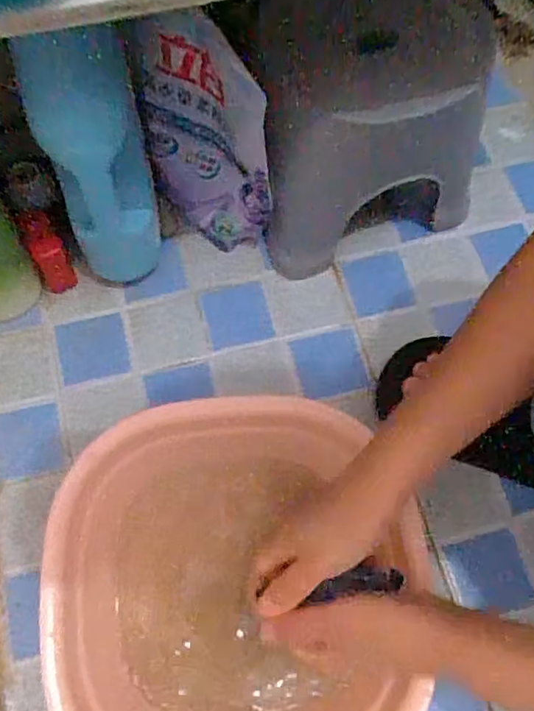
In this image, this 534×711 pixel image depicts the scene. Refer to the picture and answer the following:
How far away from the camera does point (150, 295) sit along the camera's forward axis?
0.598 meters

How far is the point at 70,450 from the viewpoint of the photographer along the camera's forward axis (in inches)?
21.16

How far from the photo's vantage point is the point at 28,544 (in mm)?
503

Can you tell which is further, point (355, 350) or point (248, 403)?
point (355, 350)

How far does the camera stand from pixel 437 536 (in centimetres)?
52.2

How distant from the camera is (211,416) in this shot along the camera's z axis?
460 millimetres

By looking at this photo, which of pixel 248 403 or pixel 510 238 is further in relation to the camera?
pixel 510 238

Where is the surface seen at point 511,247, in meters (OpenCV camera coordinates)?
(0.274, -0.119, 0.649)

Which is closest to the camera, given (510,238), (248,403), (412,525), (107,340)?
(248,403)

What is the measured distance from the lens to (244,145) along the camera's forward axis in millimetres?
512

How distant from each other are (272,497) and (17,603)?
0.240 meters

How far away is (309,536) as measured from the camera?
51.0 centimetres

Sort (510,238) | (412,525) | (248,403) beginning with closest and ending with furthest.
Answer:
(248,403)
(412,525)
(510,238)

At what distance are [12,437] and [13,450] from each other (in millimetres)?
12

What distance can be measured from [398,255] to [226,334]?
211 mm

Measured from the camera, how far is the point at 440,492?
0.527 meters

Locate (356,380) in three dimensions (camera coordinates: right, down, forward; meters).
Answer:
(0.091, 0.027, 0.578)

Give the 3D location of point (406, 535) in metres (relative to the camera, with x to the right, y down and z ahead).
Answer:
(0.128, 0.167, 0.521)

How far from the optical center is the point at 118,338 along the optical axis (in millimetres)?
581

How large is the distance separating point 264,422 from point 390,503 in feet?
0.494

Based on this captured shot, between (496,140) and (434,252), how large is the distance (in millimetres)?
181

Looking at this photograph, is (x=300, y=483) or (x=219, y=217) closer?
(x=300, y=483)

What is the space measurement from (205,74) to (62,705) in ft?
1.613
